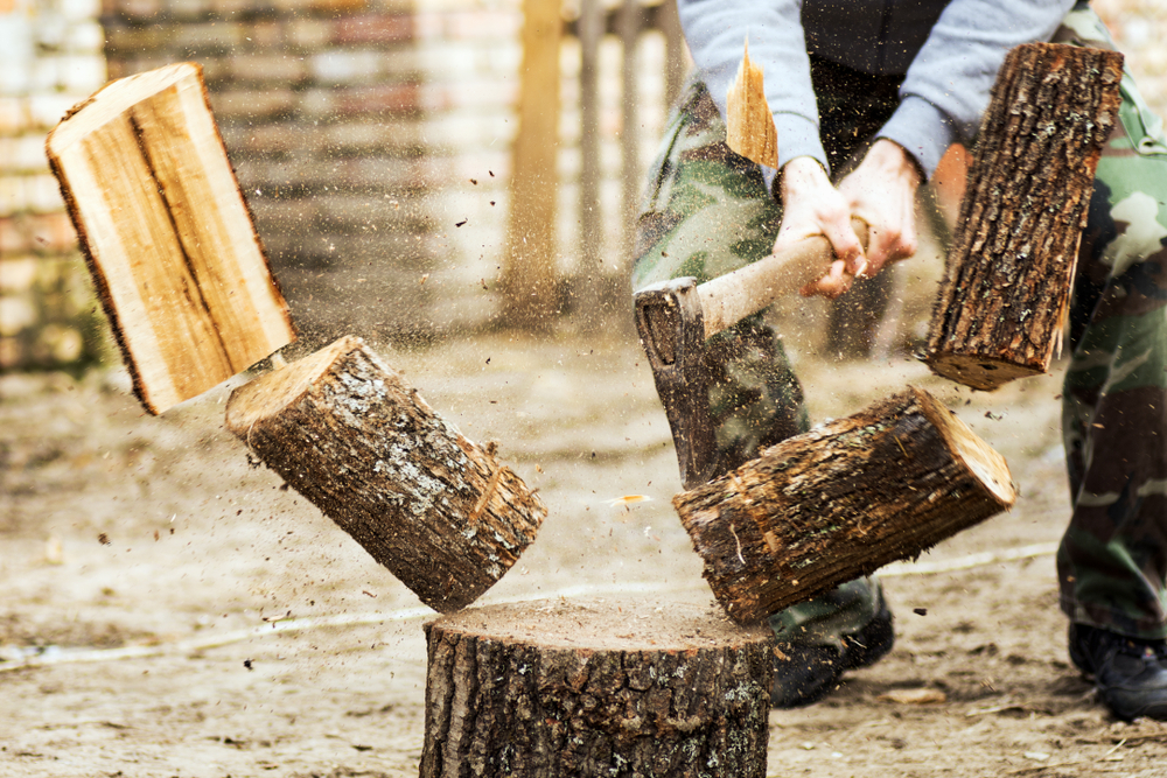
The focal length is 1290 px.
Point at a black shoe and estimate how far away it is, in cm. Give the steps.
Position in the image: (826, 663)
Endpoints: (770, 692), (892, 628)
Size in pixels = √((892 − 770)² + (692 − 628)²) = 138 px
True size ≈ 14.9 cm
Distance from the camera = focal length × true size / size in pixels = 1290 × 14.9 / 138 = 139.3 cm
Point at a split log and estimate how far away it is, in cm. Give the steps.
Position in the image: (168, 235)
Endpoints: (116, 81), (214, 385)
Size in pixels = √((214 − 116)² + (385 − 81)²) = 319 px
True size ≈ 28.2 cm
Distance from the camera = focal length × true size / size in pixels = 1290 × 28.2 / 319 = 114.0 cm
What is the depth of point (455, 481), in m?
1.146
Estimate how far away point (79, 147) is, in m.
1.108
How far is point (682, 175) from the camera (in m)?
1.432
